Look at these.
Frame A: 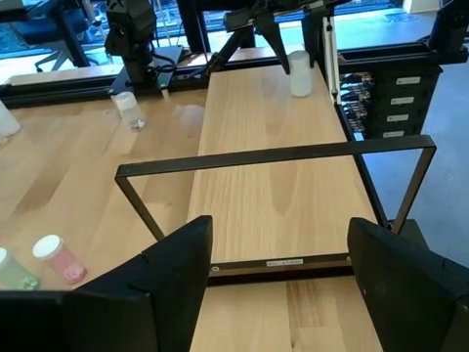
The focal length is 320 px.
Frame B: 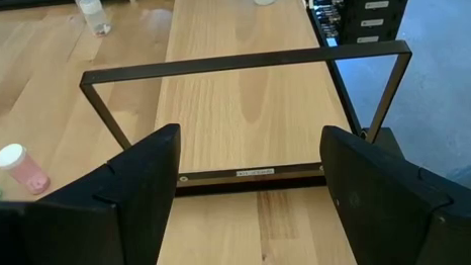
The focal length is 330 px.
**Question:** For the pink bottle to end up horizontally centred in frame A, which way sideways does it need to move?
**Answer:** right

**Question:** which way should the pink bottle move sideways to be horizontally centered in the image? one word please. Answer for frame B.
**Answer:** right

